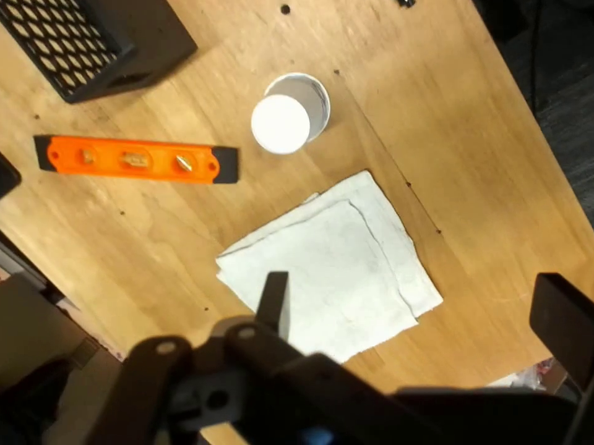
farther from lens, the cloth at x=338, y=260 or the surface at x=46, y=317: the surface at x=46, y=317
distance from camera to the surface at x=249, y=99: 49.0 centimeters
closer to viewer the surface at x=375, y=338 vs the surface at x=276, y=397: the surface at x=276, y=397
